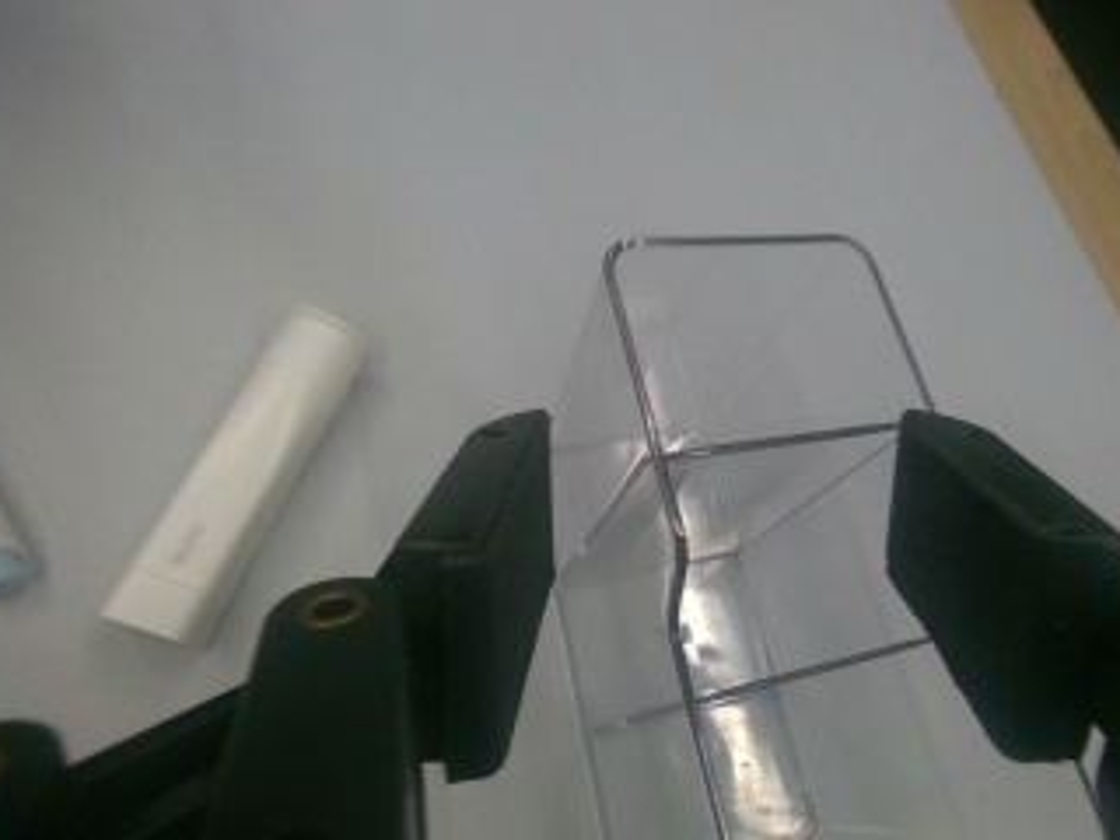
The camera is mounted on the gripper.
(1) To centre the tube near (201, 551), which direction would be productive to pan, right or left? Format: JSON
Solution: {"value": "left"}
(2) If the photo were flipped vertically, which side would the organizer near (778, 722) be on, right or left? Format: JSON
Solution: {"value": "right"}
